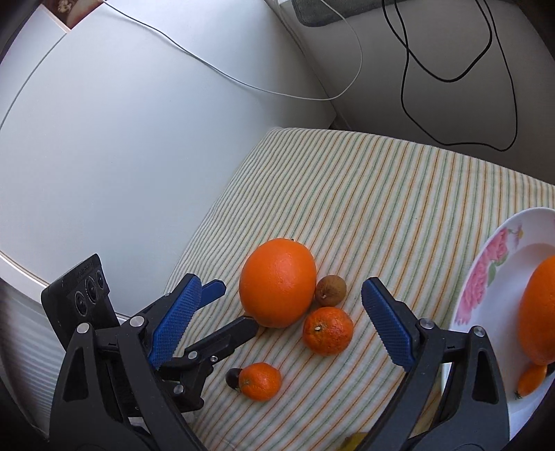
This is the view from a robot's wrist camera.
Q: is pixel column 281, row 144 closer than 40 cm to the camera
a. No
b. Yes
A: b
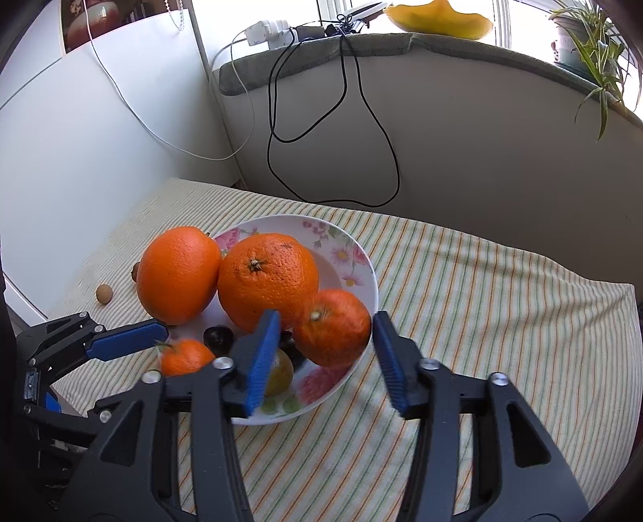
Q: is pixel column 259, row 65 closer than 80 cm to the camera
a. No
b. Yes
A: b
